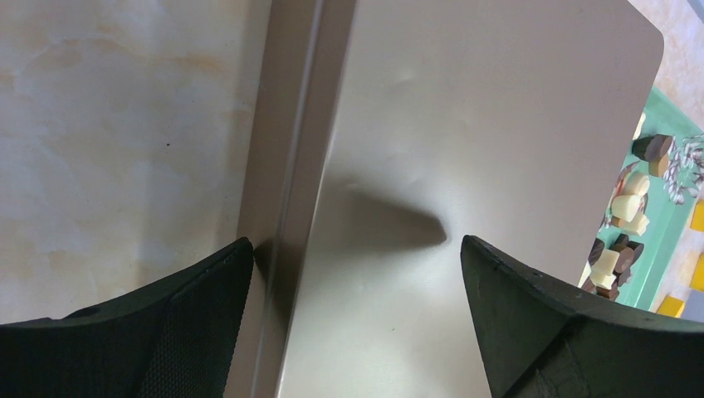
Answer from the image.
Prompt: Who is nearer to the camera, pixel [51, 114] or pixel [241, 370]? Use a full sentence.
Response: Of pixel [51, 114] and pixel [241, 370], the one in front from the camera's view is pixel [51, 114].

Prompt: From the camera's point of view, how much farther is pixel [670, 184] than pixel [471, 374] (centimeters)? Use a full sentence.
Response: The camera's distance to pixel [670, 184] is greater than its distance to pixel [471, 374] by 30 centimeters.

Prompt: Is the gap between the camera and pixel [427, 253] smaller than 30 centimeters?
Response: Yes

